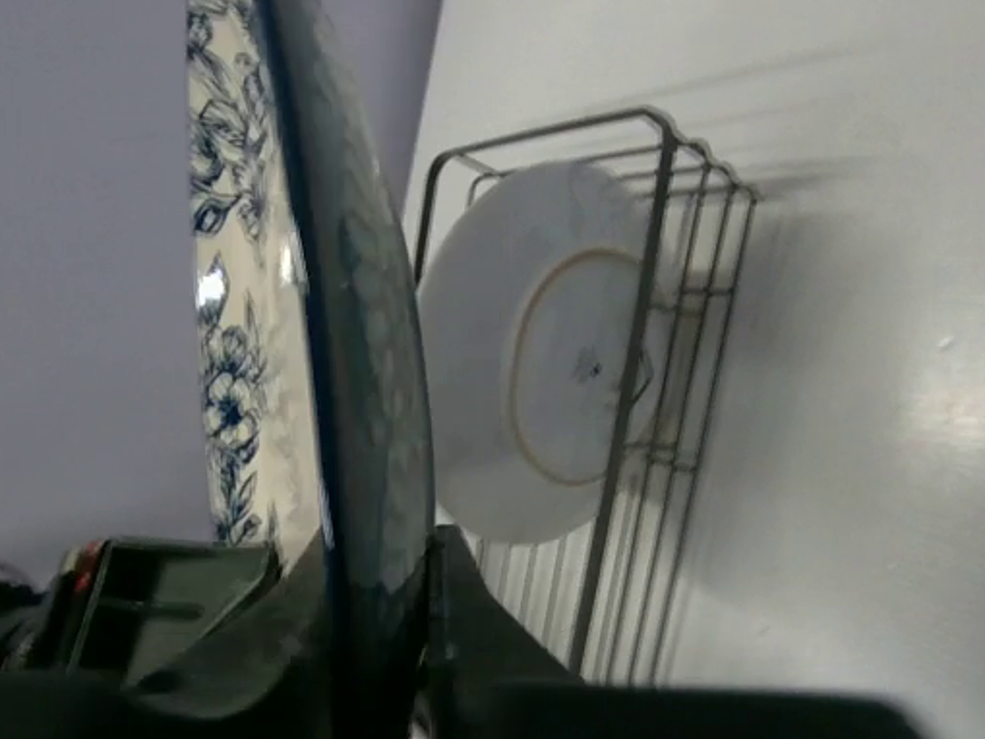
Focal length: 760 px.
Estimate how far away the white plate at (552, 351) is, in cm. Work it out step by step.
Real span ~ 19.6 cm
Edges: (489, 539), (549, 163)
Apparent span = sqrt((549 - 489)**2 + (539 - 163)**2) = 381 px
Distance = focal length * real span / apparent span = 760 * 19.6 / 381 = 39.1 cm
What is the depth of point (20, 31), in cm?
70.3
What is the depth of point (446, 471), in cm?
37.7
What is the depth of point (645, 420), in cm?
45.0
